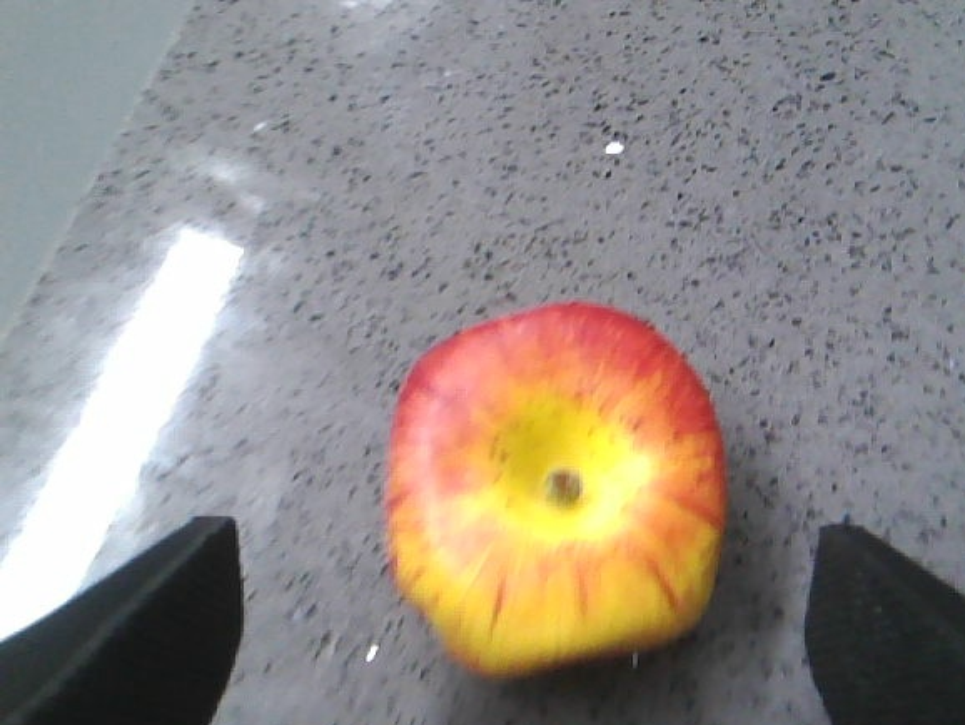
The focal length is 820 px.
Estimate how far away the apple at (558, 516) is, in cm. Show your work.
Actual size ≈ 6.3 cm
Edge pixels: (517, 315), (588, 658)
Size in the image = √((588 − 517)² + (658 − 315)²) = 350 px
Distance from the camera = focal length × actual size ÷ size in the image = 820 × 6.3 ÷ 350 = 14.8 cm
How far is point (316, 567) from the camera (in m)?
0.198
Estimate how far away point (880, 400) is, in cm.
22.0
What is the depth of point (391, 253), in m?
0.223
